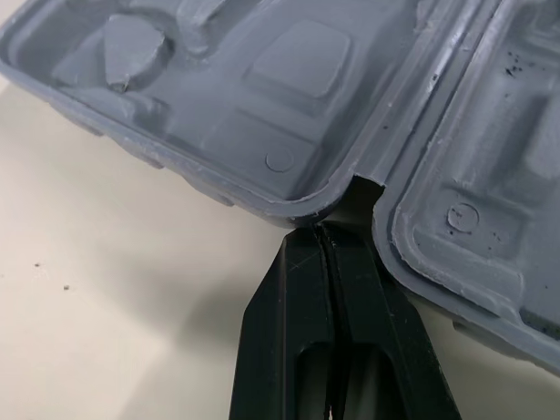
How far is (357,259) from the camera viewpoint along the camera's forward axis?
72 mm

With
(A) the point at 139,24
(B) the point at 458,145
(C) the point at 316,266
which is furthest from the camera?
(A) the point at 139,24

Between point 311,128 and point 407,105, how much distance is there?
0.027 m

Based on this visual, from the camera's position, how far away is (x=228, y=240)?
0.100 m

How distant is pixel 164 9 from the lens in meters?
0.117

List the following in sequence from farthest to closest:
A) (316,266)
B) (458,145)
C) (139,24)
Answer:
(139,24), (458,145), (316,266)

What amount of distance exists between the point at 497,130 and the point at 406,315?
65mm

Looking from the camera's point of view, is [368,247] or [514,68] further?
[514,68]

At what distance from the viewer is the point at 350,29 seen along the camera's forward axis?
0.368 ft

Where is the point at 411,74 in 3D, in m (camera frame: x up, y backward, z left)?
(0.034, -0.089, -0.033)

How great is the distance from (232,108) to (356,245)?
5.8 cm

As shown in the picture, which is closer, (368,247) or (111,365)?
(368,247)

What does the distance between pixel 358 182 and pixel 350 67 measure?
0.042 m

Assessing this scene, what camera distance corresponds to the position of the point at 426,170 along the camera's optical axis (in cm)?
8.0

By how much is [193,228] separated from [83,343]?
4.5 cm

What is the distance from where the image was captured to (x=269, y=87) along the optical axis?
4.26 inches

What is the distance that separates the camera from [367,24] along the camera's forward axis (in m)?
0.112

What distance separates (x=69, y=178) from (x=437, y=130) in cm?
10.9

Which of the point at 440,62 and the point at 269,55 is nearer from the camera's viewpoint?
the point at 440,62

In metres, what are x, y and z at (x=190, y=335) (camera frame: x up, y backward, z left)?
(-0.034, -0.098, 0.024)

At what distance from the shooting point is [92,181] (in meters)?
0.112

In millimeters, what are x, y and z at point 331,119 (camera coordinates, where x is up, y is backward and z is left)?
(26, -102, -15)

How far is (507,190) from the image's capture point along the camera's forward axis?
89 mm
